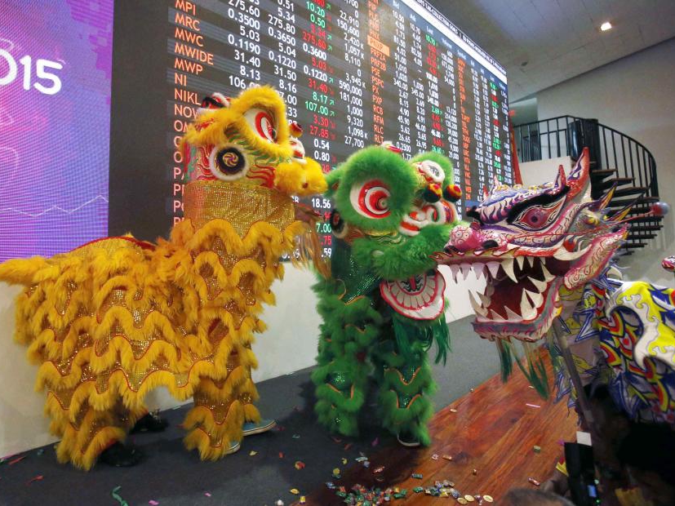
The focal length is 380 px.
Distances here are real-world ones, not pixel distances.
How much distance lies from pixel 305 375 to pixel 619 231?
6.27ft

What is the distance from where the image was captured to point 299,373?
242 cm

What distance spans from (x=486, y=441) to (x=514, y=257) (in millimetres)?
931

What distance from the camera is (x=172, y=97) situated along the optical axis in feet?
6.42

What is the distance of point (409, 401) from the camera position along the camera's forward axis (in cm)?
147

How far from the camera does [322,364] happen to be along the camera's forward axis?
166 cm

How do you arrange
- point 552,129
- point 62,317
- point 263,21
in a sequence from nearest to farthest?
1. point 62,317
2. point 263,21
3. point 552,129

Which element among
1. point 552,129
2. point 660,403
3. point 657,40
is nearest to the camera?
point 660,403

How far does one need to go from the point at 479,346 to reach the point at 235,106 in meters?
2.69

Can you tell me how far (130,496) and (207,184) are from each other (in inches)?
40.0

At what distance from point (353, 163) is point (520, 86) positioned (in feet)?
22.5

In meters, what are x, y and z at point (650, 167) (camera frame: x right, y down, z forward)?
(4.84, -1.33, 6.13)

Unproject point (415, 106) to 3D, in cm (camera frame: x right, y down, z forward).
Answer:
(76, -144, 376)

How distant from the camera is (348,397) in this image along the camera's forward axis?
4.97 feet

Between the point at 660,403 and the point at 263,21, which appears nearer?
the point at 660,403

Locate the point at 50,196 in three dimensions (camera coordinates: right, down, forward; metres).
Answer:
(-1.24, -0.25, 1.56)

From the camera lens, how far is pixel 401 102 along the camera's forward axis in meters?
3.56

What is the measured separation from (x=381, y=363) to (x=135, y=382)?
93cm

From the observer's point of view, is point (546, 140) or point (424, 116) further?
point (546, 140)

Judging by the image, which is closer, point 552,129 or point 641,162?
point 641,162

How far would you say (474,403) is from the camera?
1915 mm

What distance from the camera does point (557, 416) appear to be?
67.8 inches

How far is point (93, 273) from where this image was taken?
1.19m
